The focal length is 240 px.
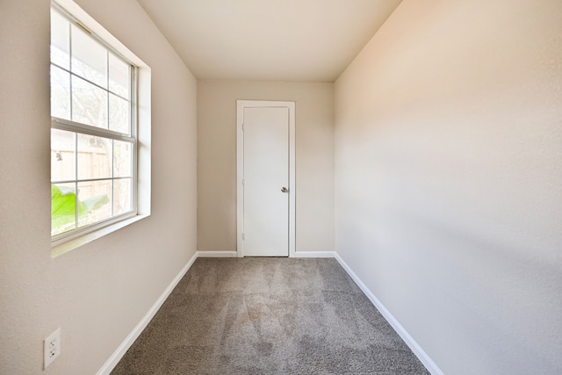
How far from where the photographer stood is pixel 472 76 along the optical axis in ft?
3.76

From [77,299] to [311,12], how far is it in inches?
95.3

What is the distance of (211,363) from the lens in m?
1.51

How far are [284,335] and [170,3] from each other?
261 cm

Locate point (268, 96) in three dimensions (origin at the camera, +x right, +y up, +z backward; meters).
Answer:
(-0.18, 1.28, -3.32)

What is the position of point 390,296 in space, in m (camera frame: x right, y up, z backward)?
(0.89, -0.88, -1.92)

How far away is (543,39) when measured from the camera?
2.85 feet

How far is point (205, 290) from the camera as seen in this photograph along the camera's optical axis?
242 cm

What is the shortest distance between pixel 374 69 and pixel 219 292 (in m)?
2.60

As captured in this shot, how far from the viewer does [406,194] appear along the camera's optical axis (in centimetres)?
170

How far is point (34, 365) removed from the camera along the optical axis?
3.14ft

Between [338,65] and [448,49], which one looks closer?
[448,49]

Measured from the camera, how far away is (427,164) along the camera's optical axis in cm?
147

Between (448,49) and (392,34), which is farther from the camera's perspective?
(392,34)

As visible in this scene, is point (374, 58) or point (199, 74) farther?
point (199, 74)

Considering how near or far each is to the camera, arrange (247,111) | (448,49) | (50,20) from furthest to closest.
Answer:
(247,111), (448,49), (50,20)

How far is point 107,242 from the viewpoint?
1.39 meters

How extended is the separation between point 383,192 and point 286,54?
177 centimetres

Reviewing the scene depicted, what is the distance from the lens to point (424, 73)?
1.49 meters

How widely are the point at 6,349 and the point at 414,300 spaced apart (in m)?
2.05

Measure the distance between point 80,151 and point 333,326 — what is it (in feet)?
6.86

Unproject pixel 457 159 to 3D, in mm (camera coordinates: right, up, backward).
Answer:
(924, 147, -1238)

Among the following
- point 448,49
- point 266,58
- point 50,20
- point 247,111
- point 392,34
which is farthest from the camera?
point 247,111
